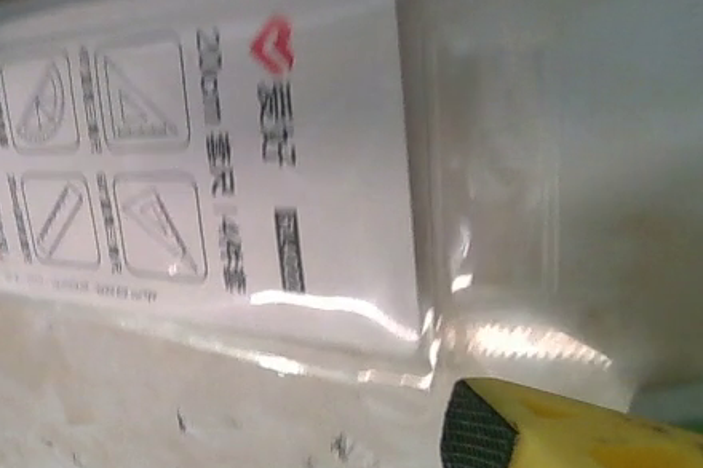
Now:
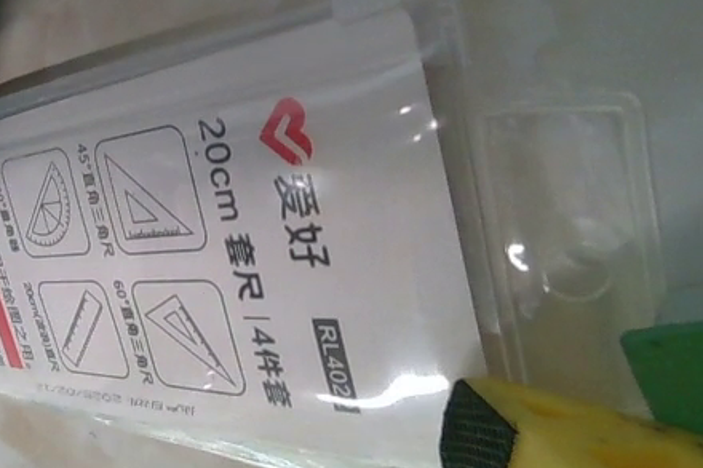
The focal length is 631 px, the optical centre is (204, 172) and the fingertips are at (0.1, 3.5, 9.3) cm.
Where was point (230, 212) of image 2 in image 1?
[214, 115]
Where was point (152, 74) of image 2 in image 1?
out of view
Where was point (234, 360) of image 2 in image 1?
[200, 249]
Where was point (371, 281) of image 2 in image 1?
[330, 180]
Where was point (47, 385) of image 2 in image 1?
[17, 276]
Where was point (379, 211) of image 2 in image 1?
[344, 119]
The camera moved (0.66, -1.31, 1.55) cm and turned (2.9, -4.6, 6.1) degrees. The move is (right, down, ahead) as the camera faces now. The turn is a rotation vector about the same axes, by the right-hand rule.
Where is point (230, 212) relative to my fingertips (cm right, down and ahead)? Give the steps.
Same point in image 1: (214, 115)
Lens distortion: small
Corrected for the turn = (214, 115) rotated by (-2.9, 4.6, -6.1) degrees = (260, 143)
Shift in y = 143 - 212 = -69 px
Pixels from centre = 143 - 172 = -29 px
Depth = (focal length * move down - pixels from centre * move ahead) / shift = (631 * (-1.31) - (-29) * 1.55) / (-69) = (-826.61 - (-44.95)) / (-69) = -781.66 / (-69) = 11.3 cm
Right of the camera = (x - centre x) * depth / focal length = (230 - 204) * 11.3 / 631 = 0.5 cm
Down from the camera = (y - centre y) * depth / focal length = (212 - 172) * 11.3 / 631 = 0.7 cm
From the fingertips = (right, down, depth) - fingertips = (0.5, 0.7, 11.3) - (0.1, 3.5, 9.3) = (0.4, -2.8, 2.0) cm
Between the fingers? no
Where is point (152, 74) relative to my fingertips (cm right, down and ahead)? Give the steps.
Same point in image 1: out of view, so can't triangulate
Depth: about 11.9 cm
Right of the camera = (x - centre x) * depth / focal length = (152 - 204) * 11.9 / 631 = -1.0 cm
Down from the camera = (y - centre y) * depth / focal length = (74 - 172) * 11.9 / 631 = -1.8 cm
From the fingertips = (right, down, depth) - fingertips = (-1.0, -1.8, 11.9) - (0.1, 3.5, 9.3) = (-1.1, -5.3, 2.6) cm
Between the fingers? no
